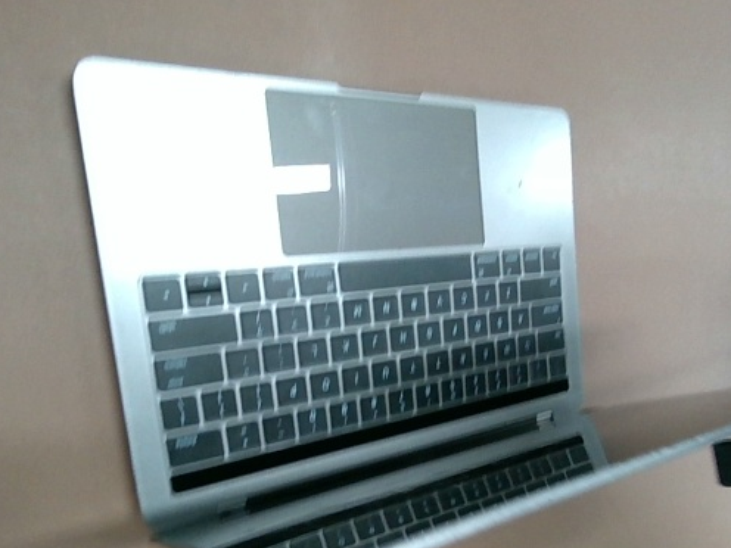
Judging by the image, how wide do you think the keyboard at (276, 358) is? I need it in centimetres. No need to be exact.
About 10 centimetres across.
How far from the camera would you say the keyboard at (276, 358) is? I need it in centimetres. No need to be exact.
29 centimetres, roughly.
